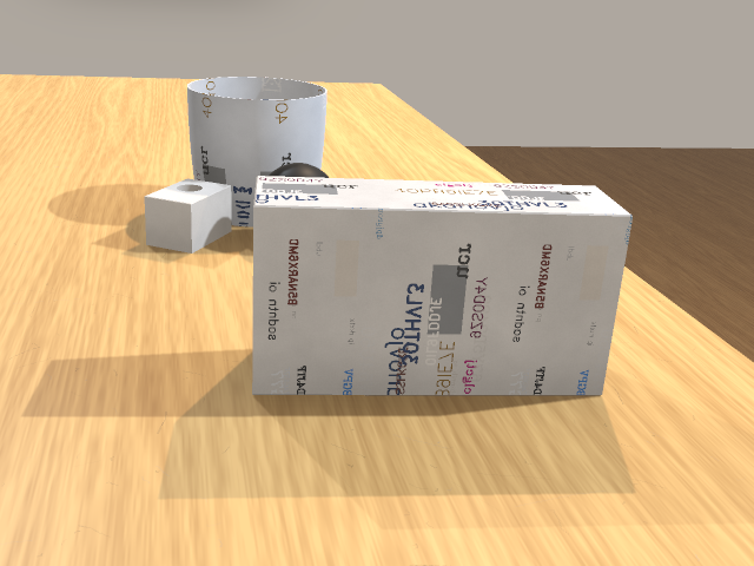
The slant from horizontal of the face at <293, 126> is 88 deg.
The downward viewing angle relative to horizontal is 21 deg.
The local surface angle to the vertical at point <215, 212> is 0 deg.
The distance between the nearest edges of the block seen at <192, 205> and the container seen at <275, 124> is 1.0 cm.
